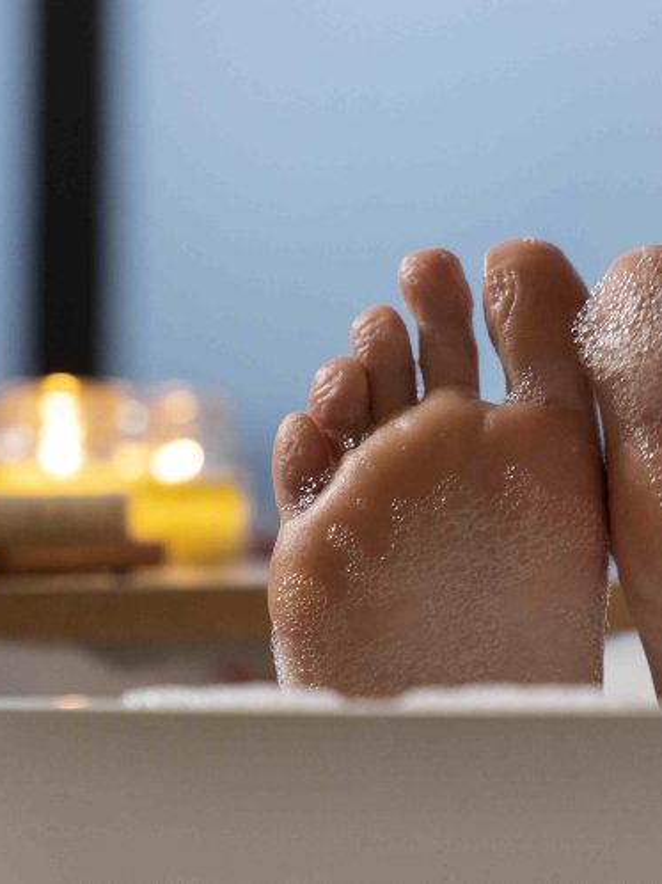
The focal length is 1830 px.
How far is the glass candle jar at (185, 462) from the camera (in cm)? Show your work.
Opposite edges: (168, 382), (202, 566)
Physical span ~ 14.0 cm
Span in the image = sqrt((202 - 168)**2 + (566 - 382)**2) = 187 px
Distance = focal length * physical span / span in the image = 1830 * 14.0 / 187 = 137.0 cm
